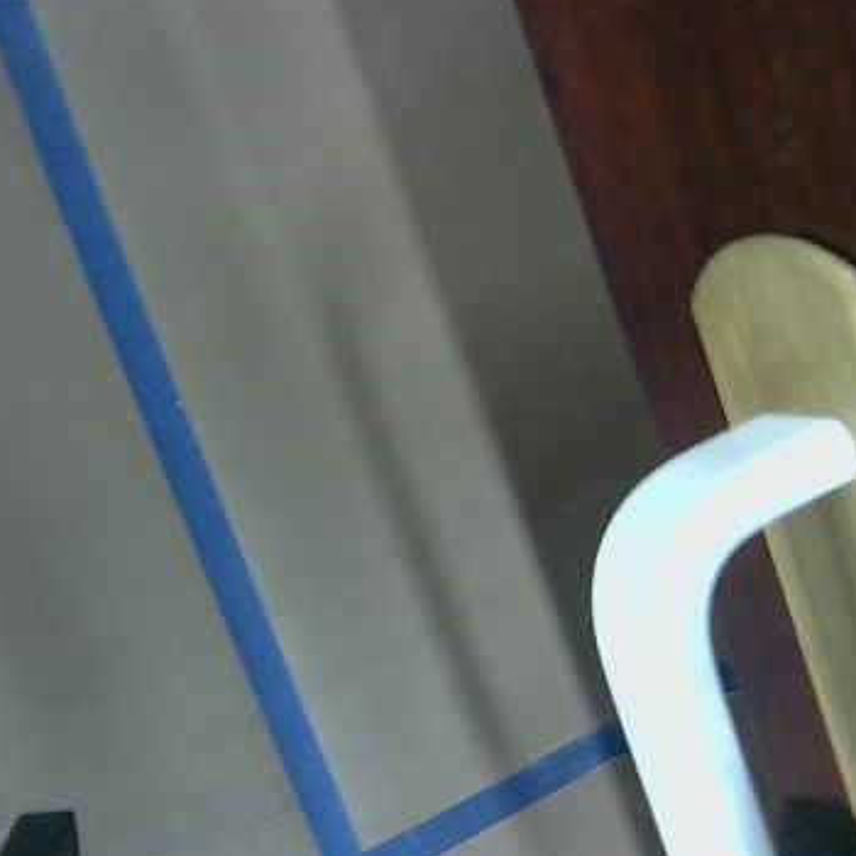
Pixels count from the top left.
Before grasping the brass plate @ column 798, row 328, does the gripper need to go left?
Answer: No.
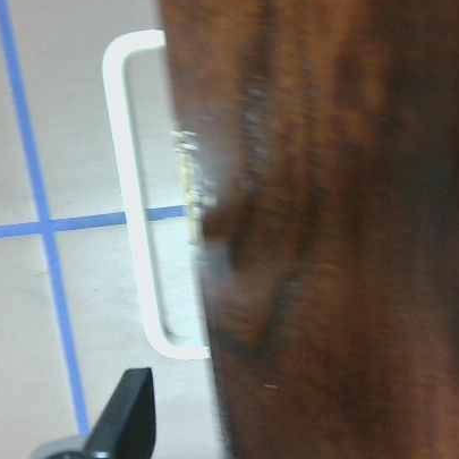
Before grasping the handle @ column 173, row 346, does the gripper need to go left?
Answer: Yes.
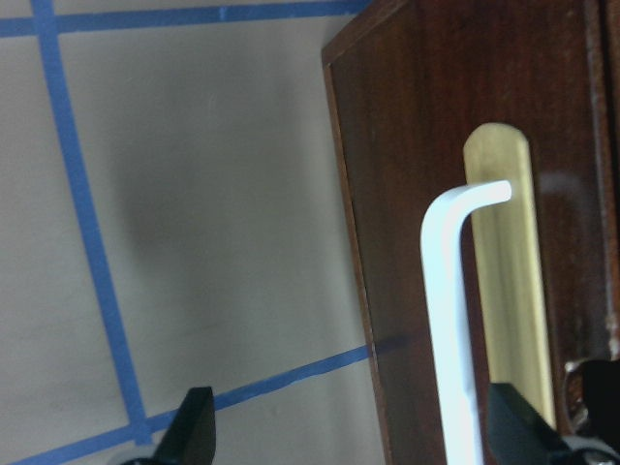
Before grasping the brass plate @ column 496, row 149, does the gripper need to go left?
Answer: No.
